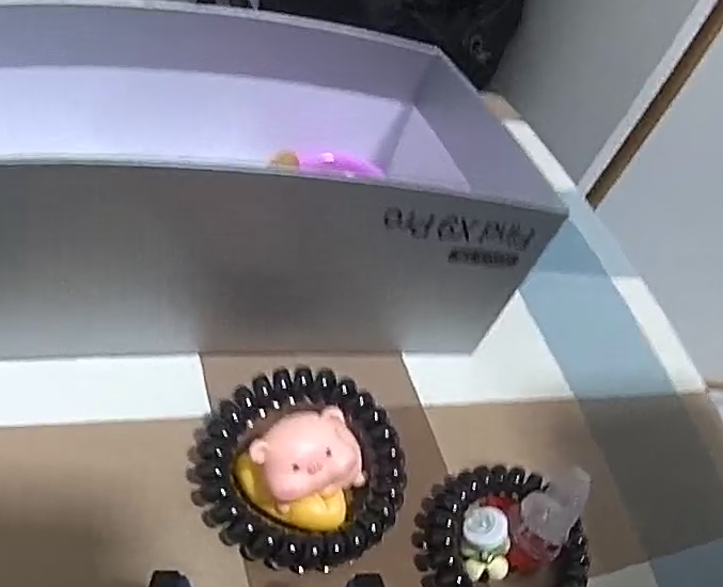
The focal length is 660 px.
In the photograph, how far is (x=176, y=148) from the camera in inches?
9.00

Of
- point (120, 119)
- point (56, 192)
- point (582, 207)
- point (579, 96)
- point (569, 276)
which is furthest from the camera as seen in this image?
point (579, 96)

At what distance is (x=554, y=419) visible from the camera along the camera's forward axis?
8.20 inches

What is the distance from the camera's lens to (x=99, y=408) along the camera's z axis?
0.499 feet

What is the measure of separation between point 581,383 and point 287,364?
11.0cm

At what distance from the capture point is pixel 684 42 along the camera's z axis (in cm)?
38.9

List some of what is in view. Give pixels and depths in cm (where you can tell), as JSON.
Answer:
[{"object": "small band", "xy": [502, 552]}, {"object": "pig band", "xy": [302, 466]}, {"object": "grey box", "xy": [179, 262], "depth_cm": 14.9}]

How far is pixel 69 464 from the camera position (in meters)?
0.138

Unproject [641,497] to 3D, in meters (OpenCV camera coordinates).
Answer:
(0.096, 0.063, 0.199)

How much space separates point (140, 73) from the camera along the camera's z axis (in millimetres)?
205

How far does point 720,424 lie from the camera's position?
0.247 metres

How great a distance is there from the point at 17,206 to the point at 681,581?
0.215m

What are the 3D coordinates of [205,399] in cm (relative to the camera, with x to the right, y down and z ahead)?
(-4.0, 2.7, 16.6)

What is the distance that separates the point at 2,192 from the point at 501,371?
0.523 ft

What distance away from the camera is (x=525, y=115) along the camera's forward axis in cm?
53.2

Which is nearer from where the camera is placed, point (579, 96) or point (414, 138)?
point (414, 138)

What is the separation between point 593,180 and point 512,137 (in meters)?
0.309

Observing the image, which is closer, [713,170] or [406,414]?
[406,414]
